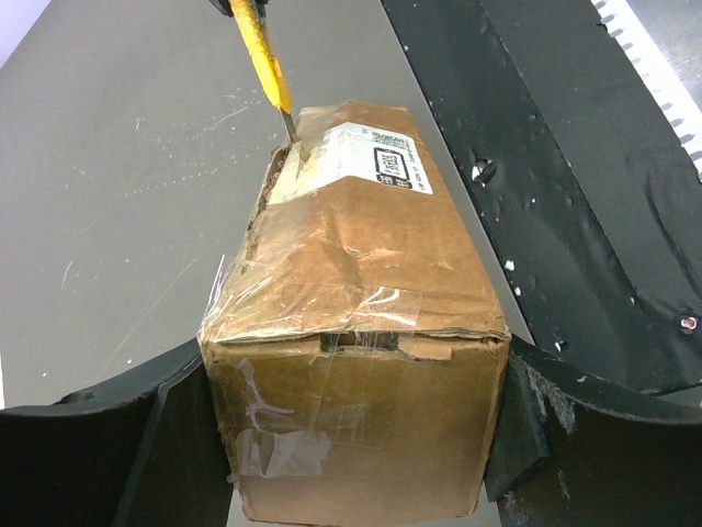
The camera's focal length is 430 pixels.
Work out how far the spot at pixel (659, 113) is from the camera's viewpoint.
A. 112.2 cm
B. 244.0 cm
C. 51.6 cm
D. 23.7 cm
D
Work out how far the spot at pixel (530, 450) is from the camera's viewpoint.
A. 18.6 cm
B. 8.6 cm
B
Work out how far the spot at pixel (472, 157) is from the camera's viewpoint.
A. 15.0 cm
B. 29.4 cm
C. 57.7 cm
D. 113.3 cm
B
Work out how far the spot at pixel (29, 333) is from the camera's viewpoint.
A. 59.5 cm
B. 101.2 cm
A
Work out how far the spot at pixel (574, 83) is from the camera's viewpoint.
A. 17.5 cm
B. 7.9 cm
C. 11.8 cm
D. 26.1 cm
D
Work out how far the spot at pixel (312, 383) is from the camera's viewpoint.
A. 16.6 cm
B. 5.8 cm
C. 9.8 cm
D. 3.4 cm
C
